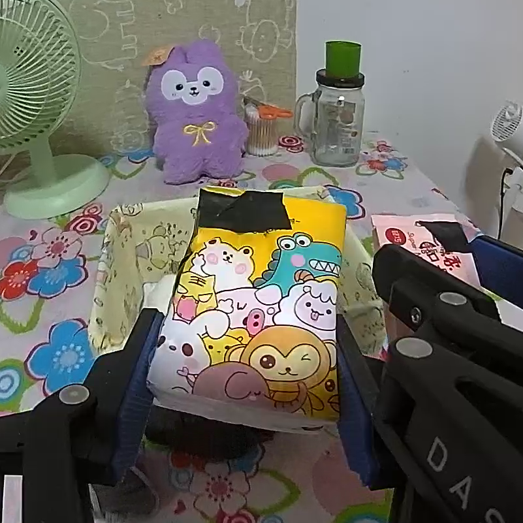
After exchanging the positions of the purple plush and the yellow cartoon-animal tissue pack, would the camera see the yellow cartoon-animal tissue pack as the nearer of the two? Answer: No.
Someone says the yellow cartoon-animal tissue pack is nearer to the camera than the purple plush. Are they right? Answer: Yes.
